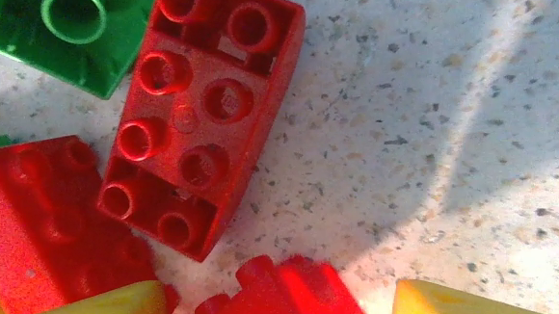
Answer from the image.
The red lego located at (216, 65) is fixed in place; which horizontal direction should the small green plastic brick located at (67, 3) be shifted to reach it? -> Right.
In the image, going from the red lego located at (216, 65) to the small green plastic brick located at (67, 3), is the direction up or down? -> Up.
